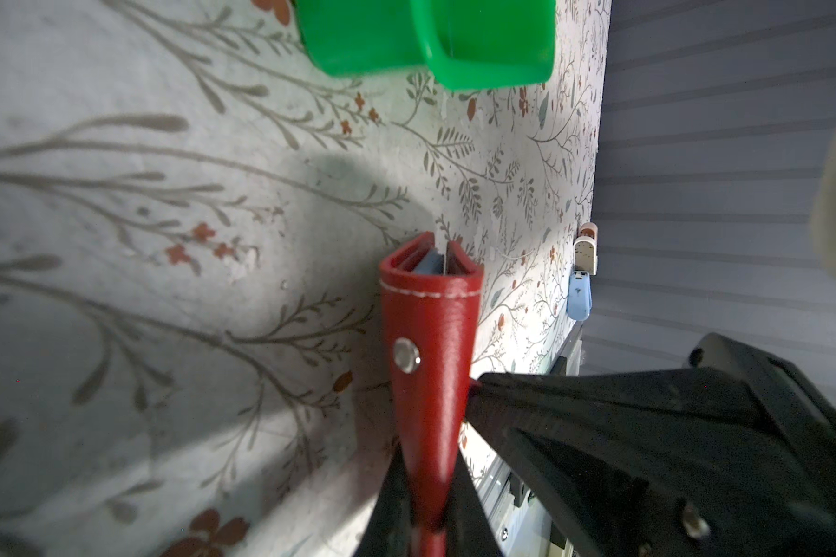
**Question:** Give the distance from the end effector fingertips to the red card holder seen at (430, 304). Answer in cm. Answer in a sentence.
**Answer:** It's 5.6 centimetres.

